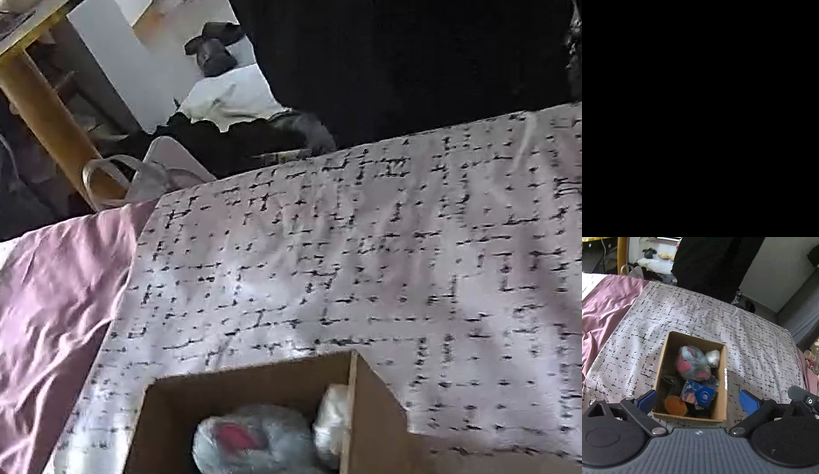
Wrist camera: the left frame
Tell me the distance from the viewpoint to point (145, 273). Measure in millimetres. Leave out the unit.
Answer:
706
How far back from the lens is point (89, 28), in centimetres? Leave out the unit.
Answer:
176.1
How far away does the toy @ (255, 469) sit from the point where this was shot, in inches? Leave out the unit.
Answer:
13.6
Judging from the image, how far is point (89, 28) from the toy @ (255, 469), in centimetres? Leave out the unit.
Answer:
169.3
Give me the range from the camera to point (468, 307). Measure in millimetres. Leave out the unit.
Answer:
482
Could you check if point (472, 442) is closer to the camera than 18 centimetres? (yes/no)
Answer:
no
